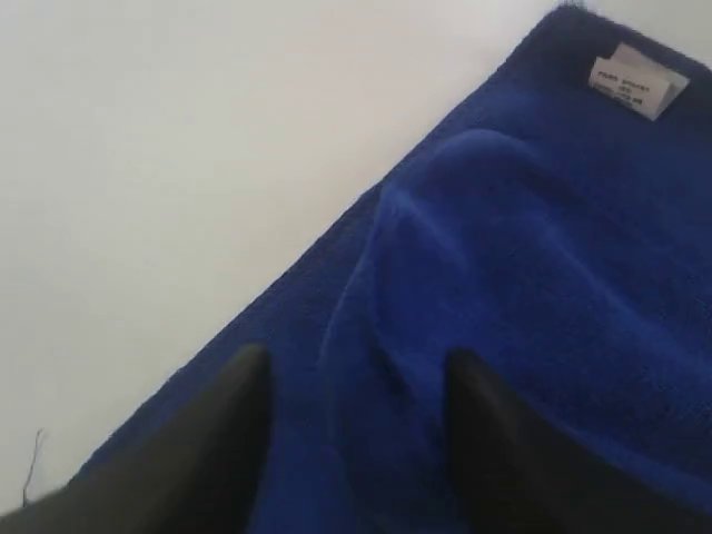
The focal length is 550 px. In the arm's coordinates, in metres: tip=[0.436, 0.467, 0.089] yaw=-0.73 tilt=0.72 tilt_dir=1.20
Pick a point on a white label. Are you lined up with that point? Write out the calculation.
White label: at (634, 81)
Going straight down, the gripper lands at: (397, 399)
Gap right in the picture ≈ 0.081 m
Gap up in the picture ≈ 0.105 m
Picture right, in the arm's axes = (cos(yaw), sin(yaw)) = (cos(-0.73), sin(-0.73)) = (0.745, -0.667)
Picture up, in the arm's axes = (-sin(yaw), cos(yaw)) = (0.667, 0.745)
Move = gap right · picture right + gap up · picture up = 0.081 · (0.745, -0.667) + 0.105 · (0.667, 0.745) = (0.130, 0.024) m
Goal = tip + move = (0.436, 0.467) + (0.130, 0.024) = (0.566, 0.491) m
Distance to move = √(0.130² + 0.024²) = 0.132 m
Lined up (within 0.02 m)? 0.132 ≥ 0.02, so no
